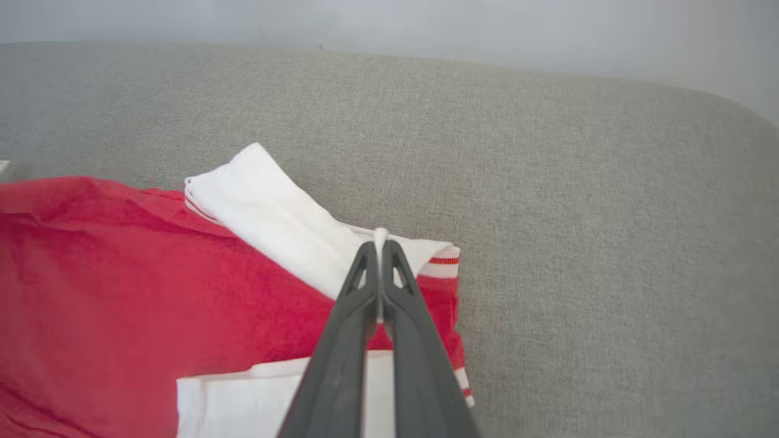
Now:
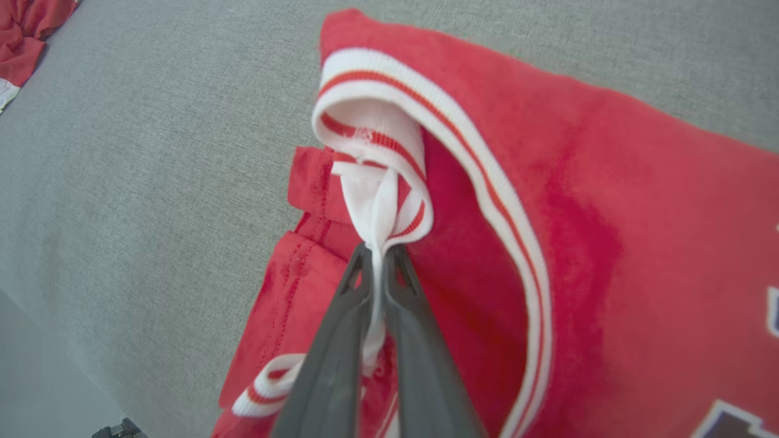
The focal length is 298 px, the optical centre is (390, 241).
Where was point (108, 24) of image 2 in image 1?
out of view
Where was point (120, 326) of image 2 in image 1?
out of view
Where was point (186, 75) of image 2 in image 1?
out of view
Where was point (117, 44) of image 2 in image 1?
out of view
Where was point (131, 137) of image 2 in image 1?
out of view
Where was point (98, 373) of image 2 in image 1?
out of view
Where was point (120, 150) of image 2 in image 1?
out of view
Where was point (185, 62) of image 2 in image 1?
out of view
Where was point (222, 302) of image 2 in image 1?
out of view
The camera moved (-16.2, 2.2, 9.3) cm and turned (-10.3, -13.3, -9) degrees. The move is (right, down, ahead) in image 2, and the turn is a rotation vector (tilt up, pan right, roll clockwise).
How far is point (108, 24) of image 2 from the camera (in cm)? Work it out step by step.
Same point in image 1: out of view, so can't triangulate
Depth by eye: about 24.7 cm
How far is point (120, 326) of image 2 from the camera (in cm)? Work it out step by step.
Same point in image 1: out of view, so can't triangulate
Depth by eye: about 17.7 cm
